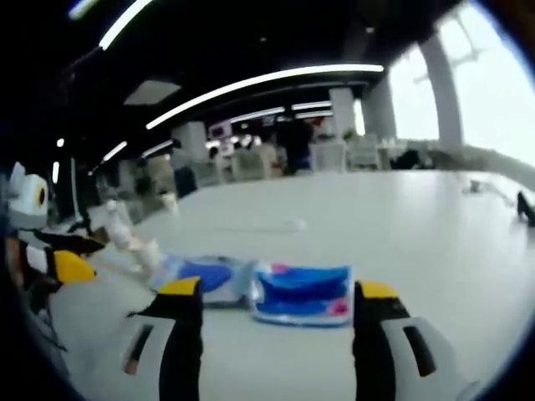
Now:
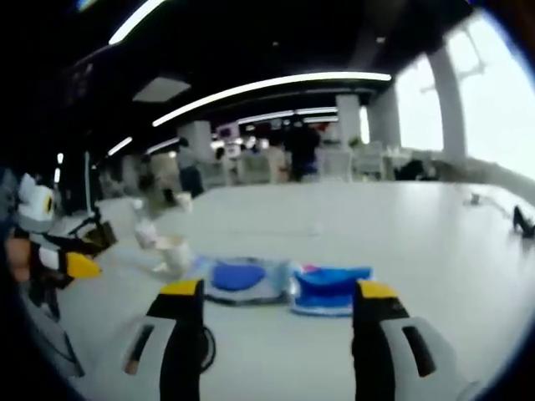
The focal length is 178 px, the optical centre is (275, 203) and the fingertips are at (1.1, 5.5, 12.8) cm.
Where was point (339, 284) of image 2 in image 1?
[313, 287]
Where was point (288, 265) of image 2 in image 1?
[256, 265]
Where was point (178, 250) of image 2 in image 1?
[148, 250]
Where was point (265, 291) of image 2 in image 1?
[227, 294]
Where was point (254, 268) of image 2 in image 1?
[223, 268]
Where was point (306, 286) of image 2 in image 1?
[270, 289]
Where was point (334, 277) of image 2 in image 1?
[308, 279]
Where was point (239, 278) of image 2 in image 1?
[207, 279]
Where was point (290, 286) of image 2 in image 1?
[251, 289]
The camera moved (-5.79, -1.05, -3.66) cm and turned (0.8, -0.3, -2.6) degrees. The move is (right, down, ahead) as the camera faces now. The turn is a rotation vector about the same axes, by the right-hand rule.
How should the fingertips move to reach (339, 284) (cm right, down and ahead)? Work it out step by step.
Same point in image 1: (313, 287)
Lens distortion: too large to triangulate
Estimated depth ≈ 24.5 cm
Right of the camera ≈ 10.0 cm
Down from the camera ≈ 12.6 cm
From the fingertips = (right, down, depth) − fingertips = (10.0, 12.6, 24.5) − (1.1, 5.5, 12.8) = (8.9, 7.1, 11.7) cm
Between the fingers? no
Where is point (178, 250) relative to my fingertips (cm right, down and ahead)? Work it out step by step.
Same point in image 1: (148, 250)
Lens distortion: too large to triangulate
Estimated depth ≈ 30.2 cm
Right of the camera ≈ -19.1 cm
Down from the camera ≈ 9.1 cm
From the fingertips = (right, down, depth) − fingertips = (-19.1, 9.1, 30.2) − (1.1, 5.5, 12.8) = (-20.2, 3.6, 17.4) cm
Between the fingers? no
